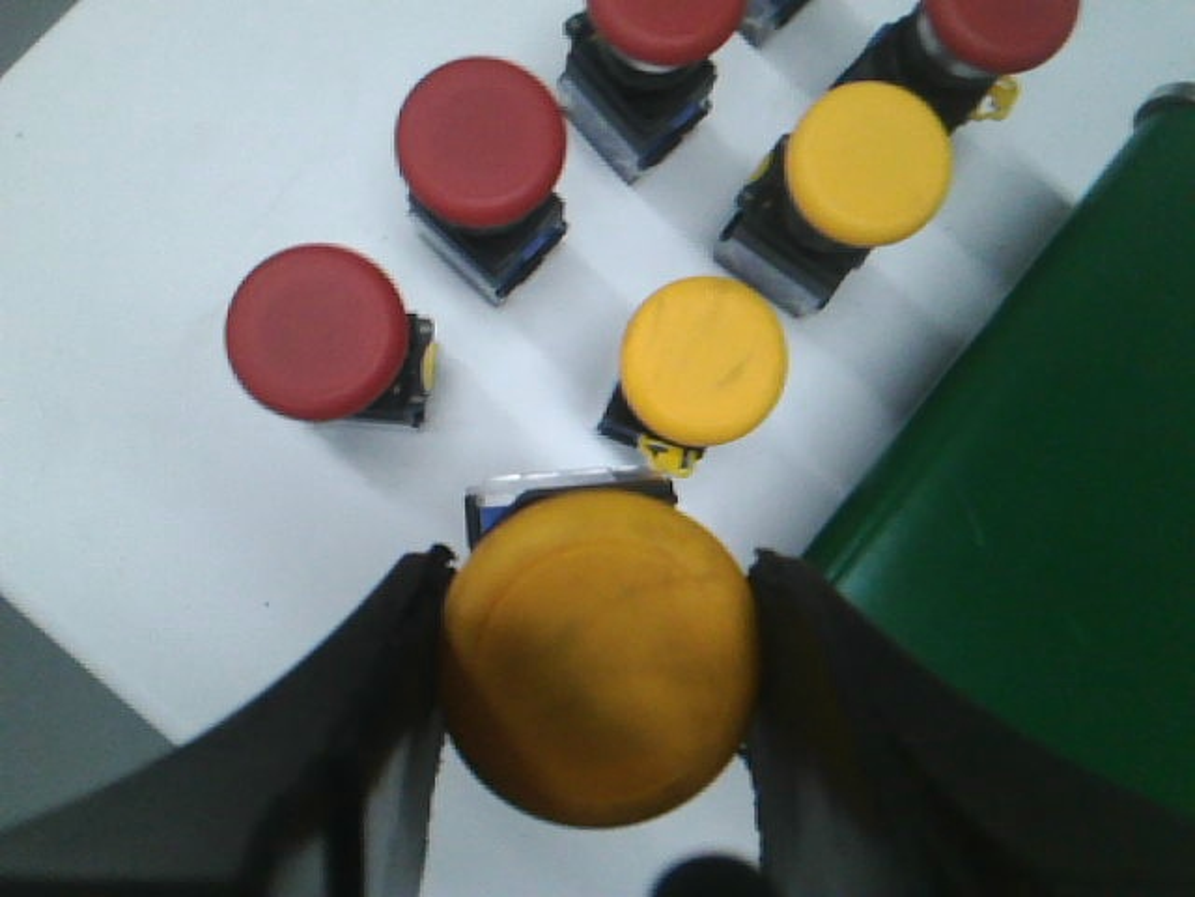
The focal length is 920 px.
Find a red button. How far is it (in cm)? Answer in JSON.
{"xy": [318, 326], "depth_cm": 19.9}
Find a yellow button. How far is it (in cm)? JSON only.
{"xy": [600, 671], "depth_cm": 10.1}
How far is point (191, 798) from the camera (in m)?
0.062
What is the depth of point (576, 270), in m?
0.283
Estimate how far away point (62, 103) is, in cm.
27.5
